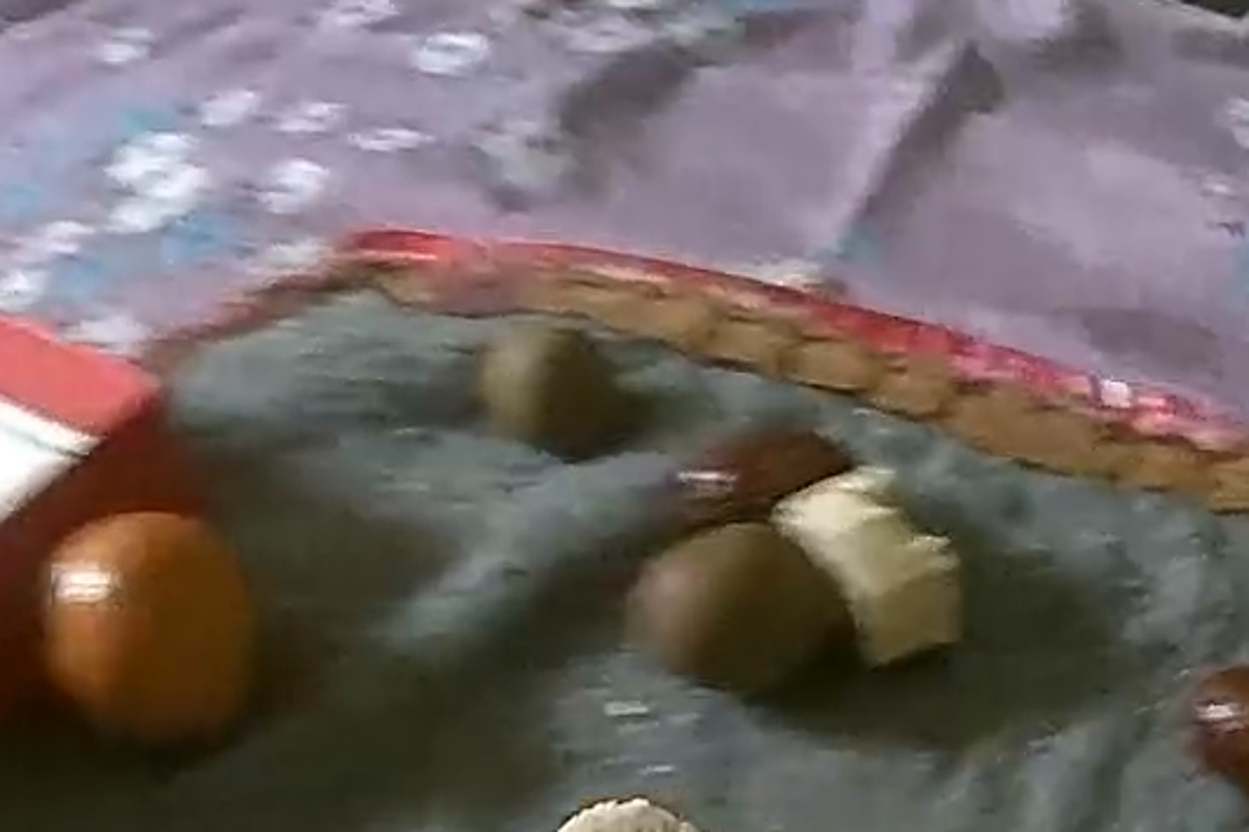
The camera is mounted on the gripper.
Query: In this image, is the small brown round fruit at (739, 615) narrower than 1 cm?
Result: No
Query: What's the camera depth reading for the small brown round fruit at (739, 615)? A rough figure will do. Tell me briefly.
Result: Estimated at 20 cm.
